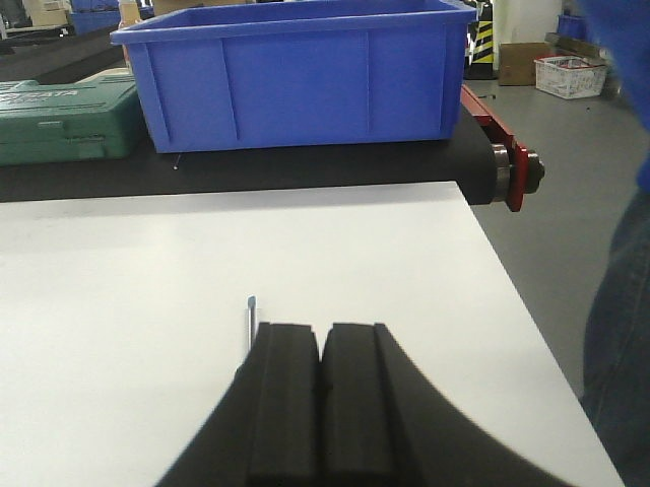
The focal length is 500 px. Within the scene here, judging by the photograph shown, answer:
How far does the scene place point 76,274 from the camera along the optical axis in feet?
1.788

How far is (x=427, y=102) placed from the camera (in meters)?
0.693

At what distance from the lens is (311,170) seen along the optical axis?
71.4 cm

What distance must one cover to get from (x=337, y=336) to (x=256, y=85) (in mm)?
631

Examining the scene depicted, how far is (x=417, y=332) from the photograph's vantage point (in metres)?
0.427

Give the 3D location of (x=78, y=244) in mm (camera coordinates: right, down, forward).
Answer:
(-293, 21, 605)

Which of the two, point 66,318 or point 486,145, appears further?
point 486,145

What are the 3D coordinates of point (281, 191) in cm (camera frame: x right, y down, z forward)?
(-5.9, -4.9, 70.3)

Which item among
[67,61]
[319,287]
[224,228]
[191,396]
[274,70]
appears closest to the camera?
[191,396]

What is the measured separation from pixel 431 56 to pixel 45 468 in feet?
1.963

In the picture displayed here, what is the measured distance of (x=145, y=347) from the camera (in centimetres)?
43.2

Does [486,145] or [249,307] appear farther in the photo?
[486,145]

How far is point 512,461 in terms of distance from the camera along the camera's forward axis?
70mm

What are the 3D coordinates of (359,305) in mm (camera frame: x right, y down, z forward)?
(32, 74, 464)

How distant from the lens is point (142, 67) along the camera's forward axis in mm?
685

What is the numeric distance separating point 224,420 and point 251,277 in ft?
1.451

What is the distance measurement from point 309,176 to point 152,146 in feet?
0.830

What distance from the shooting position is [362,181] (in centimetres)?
70.4

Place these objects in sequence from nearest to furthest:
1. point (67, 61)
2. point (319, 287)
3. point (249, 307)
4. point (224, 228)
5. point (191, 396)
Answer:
point (191, 396) < point (249, 307) < point (319, 287) < point (224, 228) < point (67, 61)

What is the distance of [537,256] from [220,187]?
59.86 inches

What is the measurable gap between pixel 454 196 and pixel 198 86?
0.376 meters

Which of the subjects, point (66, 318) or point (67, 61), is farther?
point (67, 61)

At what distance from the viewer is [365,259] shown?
1.754 feet
